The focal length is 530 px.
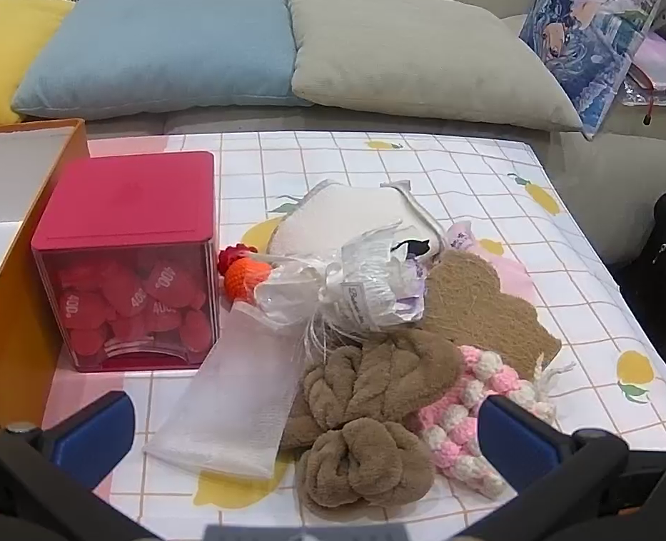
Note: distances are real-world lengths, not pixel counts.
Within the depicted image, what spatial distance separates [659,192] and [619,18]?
333mm

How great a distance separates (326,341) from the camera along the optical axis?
0.350 metres

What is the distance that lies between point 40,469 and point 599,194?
0.959m

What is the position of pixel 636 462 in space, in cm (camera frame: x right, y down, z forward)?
(5.4, 3.3, 7.9)

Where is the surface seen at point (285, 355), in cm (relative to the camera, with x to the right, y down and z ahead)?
(-3.3, 6.0, 37.5)

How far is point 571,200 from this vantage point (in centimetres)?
85.7

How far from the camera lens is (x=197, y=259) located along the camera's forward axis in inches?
12.88

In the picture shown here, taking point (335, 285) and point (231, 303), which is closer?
point (335, 285)

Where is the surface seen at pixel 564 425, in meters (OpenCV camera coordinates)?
(0.173, 0.115, 0.361)

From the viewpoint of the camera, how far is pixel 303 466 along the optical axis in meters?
0.308

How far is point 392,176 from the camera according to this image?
24.39 inches

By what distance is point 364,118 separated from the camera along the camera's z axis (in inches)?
29.41

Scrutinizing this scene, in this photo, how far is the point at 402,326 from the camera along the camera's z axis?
0.349 meters

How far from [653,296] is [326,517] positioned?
801 mm

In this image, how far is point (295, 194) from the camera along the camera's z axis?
57.1 cm

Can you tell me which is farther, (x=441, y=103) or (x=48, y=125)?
(x=441, y=103)

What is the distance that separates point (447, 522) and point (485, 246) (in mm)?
303

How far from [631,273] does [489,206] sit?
20.65 inches

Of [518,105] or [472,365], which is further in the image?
[518,105]

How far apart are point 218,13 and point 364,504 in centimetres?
75.1

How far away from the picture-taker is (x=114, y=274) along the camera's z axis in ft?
1.051

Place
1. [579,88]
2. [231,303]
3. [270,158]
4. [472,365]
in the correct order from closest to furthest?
[472,365] < [231,303] < [270,158] < [579,88]

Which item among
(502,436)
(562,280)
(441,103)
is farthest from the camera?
(441,103)
